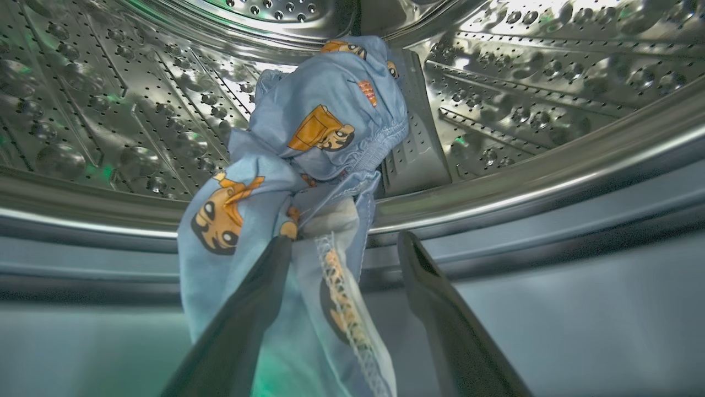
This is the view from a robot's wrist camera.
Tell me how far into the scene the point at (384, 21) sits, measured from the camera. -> 27.7 centimeters
